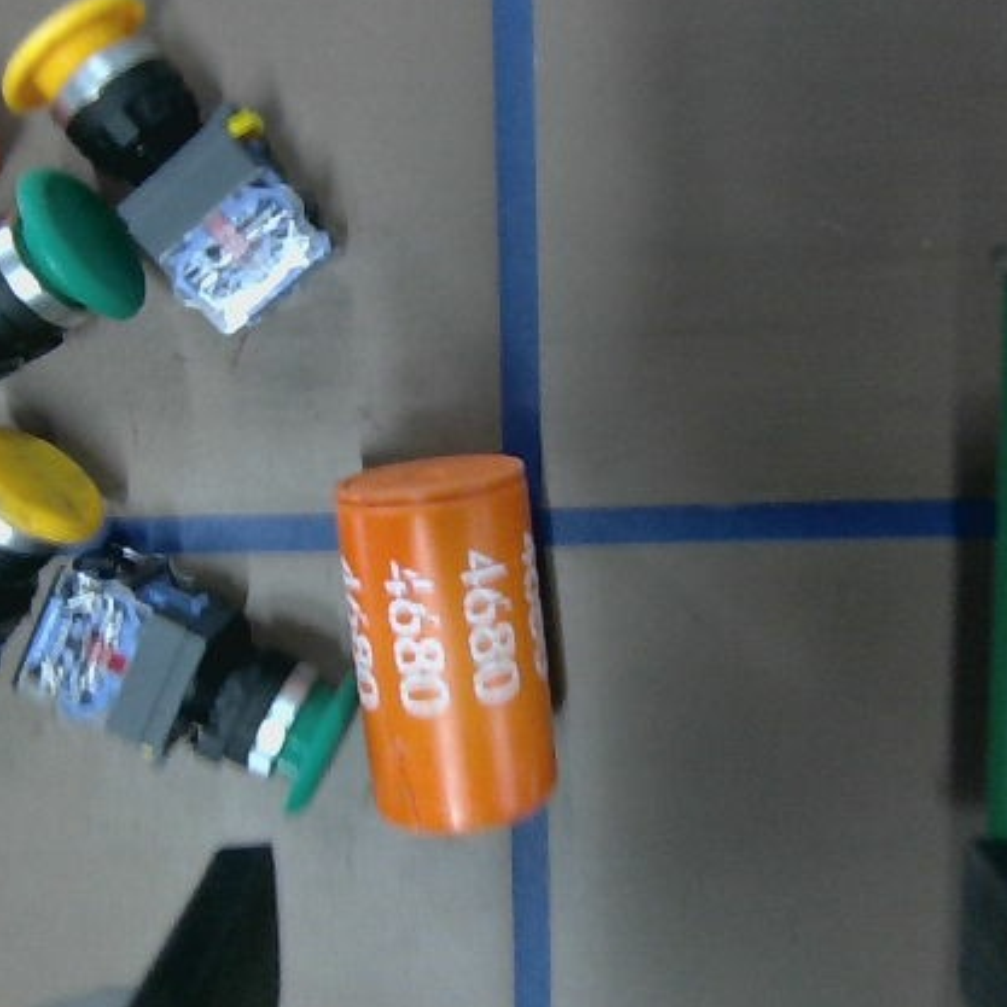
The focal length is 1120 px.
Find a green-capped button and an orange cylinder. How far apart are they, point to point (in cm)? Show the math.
Green-capped button: pixel (78, 245), depth ≈ 24.4 cm
Orange cylinder: pixel (438, 546), depth ≈ 24.8 cm
Difference across the image ≈ 10.3 cm
Depth difference = 24.8 − 24.4 = 0.4 cm
Straight-line distance = √(difference across the image² + depth difference²) = √(10.3² + 0.4²) = 10.3 cm
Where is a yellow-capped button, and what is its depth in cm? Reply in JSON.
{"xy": [30, 484], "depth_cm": 26.2}
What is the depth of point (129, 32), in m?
0.25
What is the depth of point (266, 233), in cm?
25.2
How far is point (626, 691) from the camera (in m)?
0.30
